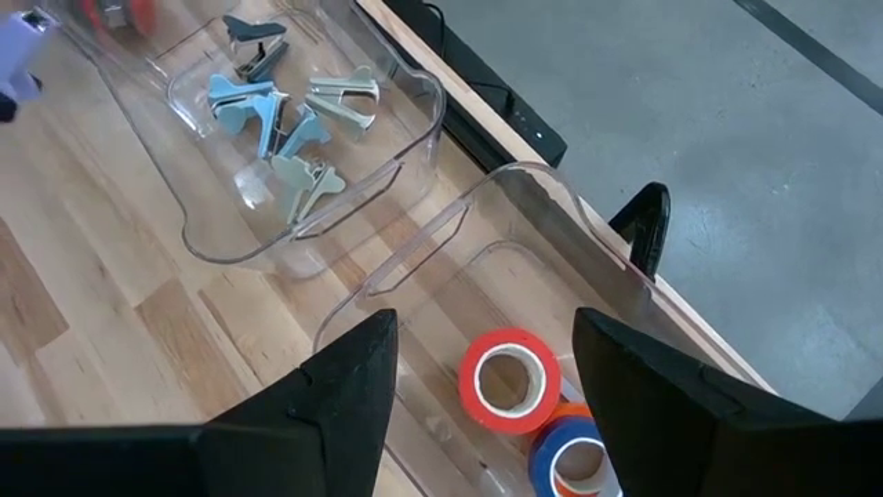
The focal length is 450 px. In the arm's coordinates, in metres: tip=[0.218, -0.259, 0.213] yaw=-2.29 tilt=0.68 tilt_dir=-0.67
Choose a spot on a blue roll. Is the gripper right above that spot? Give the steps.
Blue roll: at (577, 467)
Where the gripper would land: (476, 367)
Offset right in the picture ≈ 0.065 m
Offset up in the picture ≈ -0.060 m
Picture right, in the arm's axes = (cos(yaw), sin(yaw)) = (cos(-2.29), sin(-2.29)) = (-0.659, -0.752)
Picture up, in the arm's axes = (-sin(yaw), cos(yaw)) = (0.752, -0.659)
Move = offset right × picture right + offset up × picture up = 0.065 × (-0.659, -0.752) + (-0.060) × (0.752, -0.659) = (-0.088, -0.009) m
Target = tip + move = (0.218, -0.259) + (-0.088, -0.009) = (0.130, -0.268) m
Distance to move = √((-0.088)² + (-0.009)²) = 0.088 m
Lined up (within 0.02 m)? 0.088 ≥ 0.02, so no
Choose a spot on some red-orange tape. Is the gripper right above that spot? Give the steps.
Red-orange tape: at (509, 380)
Where the gripper would land: (476, 367)
Offset right in the picture ≈ 0.024 m
Offset up in the picture ≈ -0.006 m
Picture right, in the arm's axes = (cos(yaw), sin(yaw)) = (cos(-2.29), sin(-2.29)) = (-0.659, -0.752)
Picture up, in the arm's axes = (-sin(yaw), cos(yaw)) = (0.752, -0.659)
Move = offset right × picture right + offset up × picture up = 0.024 × (-0.659, -0.752) + (-0.006) × (0.752, -0.659) = (-0.020, -0.014) m
Target = tip + move = (0.218, -0.259) + (-0.020, -0.014) = (0.198, -0.273) m
Distance to move = √((-0.020)² + (-0.014)²) = 0.024 m
Lined up (within 0.02 m)? 0.024 ≥ 0.02, so no
